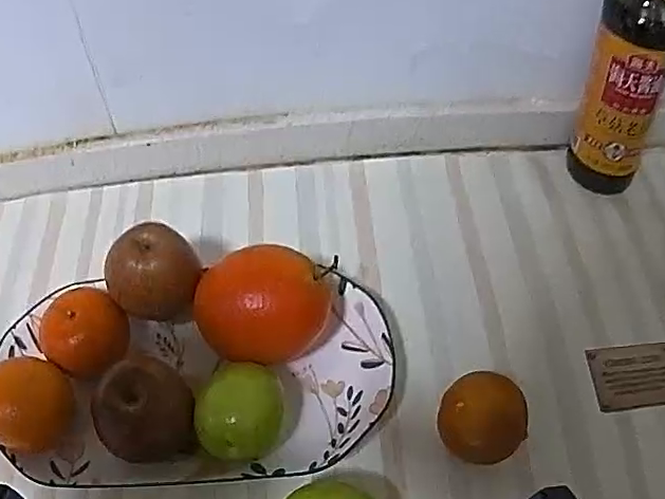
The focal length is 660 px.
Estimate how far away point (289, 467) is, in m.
0.373
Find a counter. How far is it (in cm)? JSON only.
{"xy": [488, 250], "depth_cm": 47.2}
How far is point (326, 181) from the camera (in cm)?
52.6
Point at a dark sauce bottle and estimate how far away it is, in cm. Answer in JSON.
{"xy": [626, 59], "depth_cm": 38.6}
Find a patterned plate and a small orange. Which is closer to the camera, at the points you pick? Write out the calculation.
Patterned plate: pixel (367, 371), depth ~ 41.0 cm
Small orange: pixel (483, 416), depth ~ 35.0 cm
Comparison: 35.0 < 41.0
Answer: small orange
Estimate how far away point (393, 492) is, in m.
0.382
